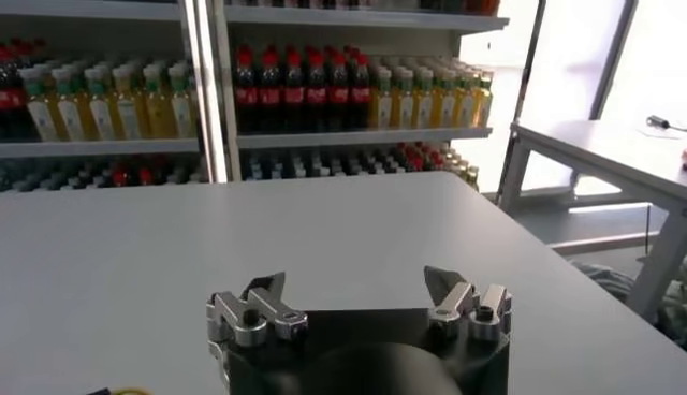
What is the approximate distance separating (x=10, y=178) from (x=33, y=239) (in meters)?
0.97

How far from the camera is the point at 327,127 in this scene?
116.8cm

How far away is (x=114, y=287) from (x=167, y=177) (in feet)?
2.96

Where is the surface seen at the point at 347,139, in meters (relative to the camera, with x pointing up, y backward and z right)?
(0.204, -1.158, -0.002)

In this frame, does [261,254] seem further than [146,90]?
No

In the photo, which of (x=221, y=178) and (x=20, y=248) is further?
(x=221, y=178)

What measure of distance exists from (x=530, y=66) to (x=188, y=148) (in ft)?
3.55

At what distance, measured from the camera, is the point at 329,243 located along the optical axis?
0.46 meters

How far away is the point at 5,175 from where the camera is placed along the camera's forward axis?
44.04 inches

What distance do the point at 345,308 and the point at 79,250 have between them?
326 millimetres

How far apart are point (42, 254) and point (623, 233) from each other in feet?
8.46

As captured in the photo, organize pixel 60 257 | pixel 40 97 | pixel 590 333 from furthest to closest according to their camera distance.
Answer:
pixel 40 97 → pixel 60 257 → pixel 590 333

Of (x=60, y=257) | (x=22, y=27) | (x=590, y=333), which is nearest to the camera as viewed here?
(x=590, y=333)

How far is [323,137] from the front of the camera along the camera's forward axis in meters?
1.14

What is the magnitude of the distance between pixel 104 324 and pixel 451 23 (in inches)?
45.90

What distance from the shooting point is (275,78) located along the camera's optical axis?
107.2 centimetres

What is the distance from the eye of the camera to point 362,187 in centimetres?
60.9

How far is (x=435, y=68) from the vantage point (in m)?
1.22

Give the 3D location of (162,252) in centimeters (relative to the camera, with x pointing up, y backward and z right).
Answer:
(-6.0, -42.0, -22.0)

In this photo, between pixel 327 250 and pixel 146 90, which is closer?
pixel 327 250

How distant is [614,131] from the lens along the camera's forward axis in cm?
102.9

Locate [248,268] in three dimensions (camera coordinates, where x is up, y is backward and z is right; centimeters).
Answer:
(-7.5, -40.0, -11.2)

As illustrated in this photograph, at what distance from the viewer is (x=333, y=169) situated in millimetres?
1280
